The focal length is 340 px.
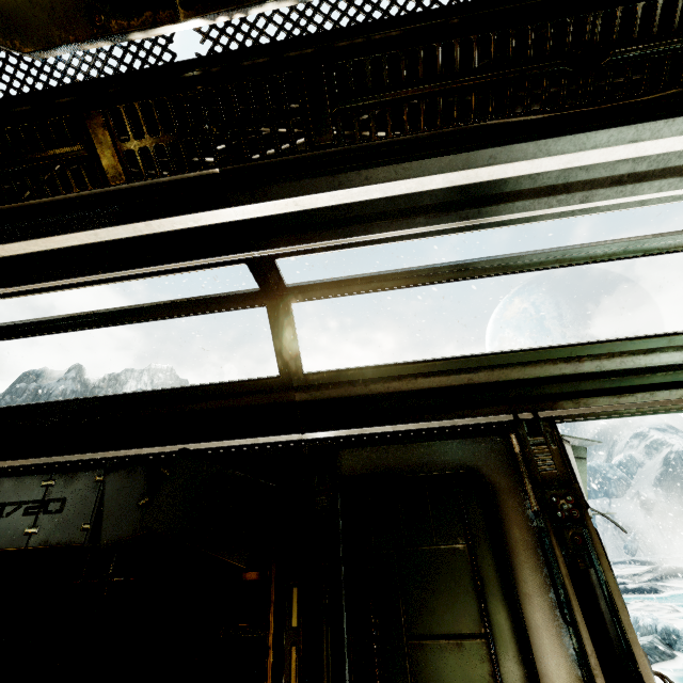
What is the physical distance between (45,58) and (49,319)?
1816 mm

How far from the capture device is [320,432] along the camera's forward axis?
287 centimetres

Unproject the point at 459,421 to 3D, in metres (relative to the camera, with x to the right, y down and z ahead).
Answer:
(0.96, 0.64, 2.77)

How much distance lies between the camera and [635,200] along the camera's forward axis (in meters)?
2.01

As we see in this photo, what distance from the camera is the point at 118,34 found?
1565 millimetres

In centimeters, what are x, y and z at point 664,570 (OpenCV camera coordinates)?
(2018, 1431, 2134)

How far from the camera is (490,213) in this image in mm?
2043

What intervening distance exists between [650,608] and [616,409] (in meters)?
18.7

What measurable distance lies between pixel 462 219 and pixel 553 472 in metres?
1.87

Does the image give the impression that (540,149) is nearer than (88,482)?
Yes

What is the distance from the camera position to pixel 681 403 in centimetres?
262

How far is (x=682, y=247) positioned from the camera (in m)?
2.33

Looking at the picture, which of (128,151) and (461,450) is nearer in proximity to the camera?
(128,151)

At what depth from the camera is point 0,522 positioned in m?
2.94

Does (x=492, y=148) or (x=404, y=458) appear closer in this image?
(x=492, y=148)

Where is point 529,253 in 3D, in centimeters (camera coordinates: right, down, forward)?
(130, -61, 236)

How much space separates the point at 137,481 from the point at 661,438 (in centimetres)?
6134

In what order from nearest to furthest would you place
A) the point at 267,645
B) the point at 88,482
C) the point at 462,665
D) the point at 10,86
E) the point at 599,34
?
the point at 599,34 → the point at 10,86 → the point at 462,665 → the point at 267,645 → the point at 88,482

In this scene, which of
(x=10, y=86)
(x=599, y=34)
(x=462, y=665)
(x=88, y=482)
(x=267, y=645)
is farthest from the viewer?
(x=88, y=482)

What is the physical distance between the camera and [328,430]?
2863 mm

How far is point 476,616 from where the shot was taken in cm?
222

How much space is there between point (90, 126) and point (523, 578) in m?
3.66

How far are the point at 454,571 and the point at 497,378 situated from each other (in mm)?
1403
